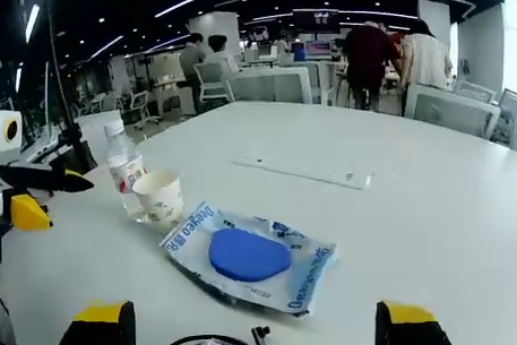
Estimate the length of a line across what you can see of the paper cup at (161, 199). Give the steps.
Physical size ≈ 6.1 cm
Opposite edges: (143, 209), (180, 190)
Size in the image = sqrt((180 - 143)^2 + (209 - 190)^2) = 42 px
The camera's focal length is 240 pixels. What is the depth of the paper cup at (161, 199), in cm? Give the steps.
Distance = focal length * physical size / size in the image = 240 * 6.1 / 42 = 34.9 cm
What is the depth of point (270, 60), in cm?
351.3
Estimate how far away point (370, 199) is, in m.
0.383
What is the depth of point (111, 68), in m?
4.315
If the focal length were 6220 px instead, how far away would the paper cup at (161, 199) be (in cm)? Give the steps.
Distance = focal length * physical size / size in the image = 6220 * 6.1 / 42 = 903.4 cm
